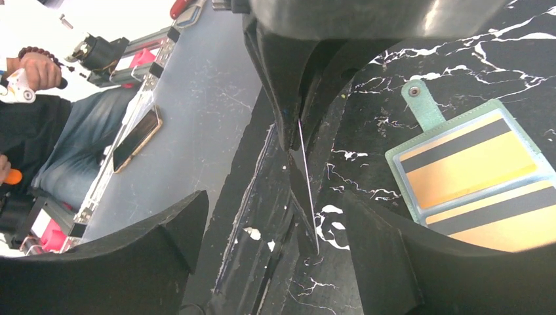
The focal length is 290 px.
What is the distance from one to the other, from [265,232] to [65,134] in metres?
0.91

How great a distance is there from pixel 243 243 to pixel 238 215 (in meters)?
0.04

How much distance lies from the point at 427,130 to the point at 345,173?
0.09 m

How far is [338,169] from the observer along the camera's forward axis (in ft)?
1.04

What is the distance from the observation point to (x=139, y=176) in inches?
22.67

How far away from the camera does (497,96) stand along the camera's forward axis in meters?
0.25

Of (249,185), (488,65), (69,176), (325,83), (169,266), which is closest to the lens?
(169,266)

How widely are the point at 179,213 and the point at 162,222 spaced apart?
1.4 cm

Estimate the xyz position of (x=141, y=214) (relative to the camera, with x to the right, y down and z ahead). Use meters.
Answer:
(-0.249, 0.099, 0.515)

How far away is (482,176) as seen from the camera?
0.22m

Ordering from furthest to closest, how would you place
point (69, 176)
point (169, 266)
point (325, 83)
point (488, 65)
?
point (69, 176), point (488, 65), point (325, 83), point (169, 266)

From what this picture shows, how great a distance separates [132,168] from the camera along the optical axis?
0.61 m

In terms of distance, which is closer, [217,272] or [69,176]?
[217,272]

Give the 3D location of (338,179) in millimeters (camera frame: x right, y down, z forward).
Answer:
(66, 21, 313)

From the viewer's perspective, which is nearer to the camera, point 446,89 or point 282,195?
point 446,89

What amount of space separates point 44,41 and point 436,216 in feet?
3.68

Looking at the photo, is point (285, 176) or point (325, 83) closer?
point (325, 83)

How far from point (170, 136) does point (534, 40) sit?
545 mm

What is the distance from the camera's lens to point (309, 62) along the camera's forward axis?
12.2 cm

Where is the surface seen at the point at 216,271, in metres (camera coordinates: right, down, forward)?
(-0.080, 0.142, 0.363)

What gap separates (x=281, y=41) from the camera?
102 mm

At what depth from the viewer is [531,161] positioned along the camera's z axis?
20.8cm

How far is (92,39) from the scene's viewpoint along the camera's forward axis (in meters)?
0.86
